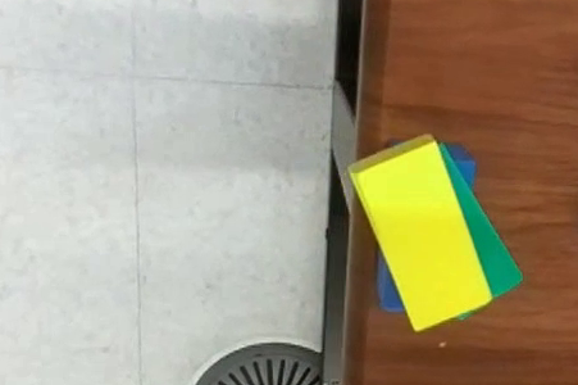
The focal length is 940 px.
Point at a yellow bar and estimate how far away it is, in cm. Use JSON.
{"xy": [423, 234], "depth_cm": 30.7}
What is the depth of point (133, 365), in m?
1.156
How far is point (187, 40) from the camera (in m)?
1.027
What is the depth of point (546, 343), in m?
0.392
